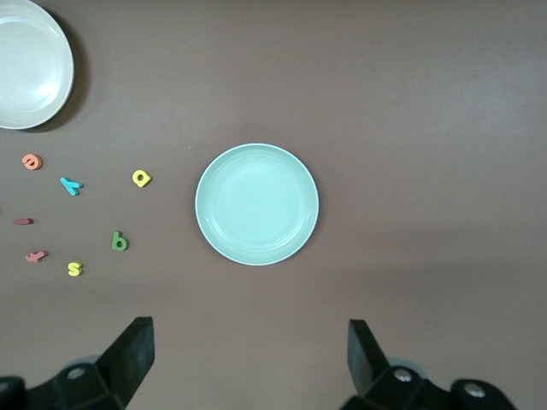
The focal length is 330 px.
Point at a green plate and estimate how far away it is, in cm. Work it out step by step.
Pixel: (257, 198)
Edge pixels: (196, 204), (318, 204)
Apparent size = 318 − 196 = 122 px
Actual size ≈ 19.8 cm
Depth = focal length × actual size ÷ apparent size = 330 × 19.8 ÷ 122 = 53.6 cm
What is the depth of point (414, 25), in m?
0.515
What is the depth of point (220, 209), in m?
0.554
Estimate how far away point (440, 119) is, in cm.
53.4
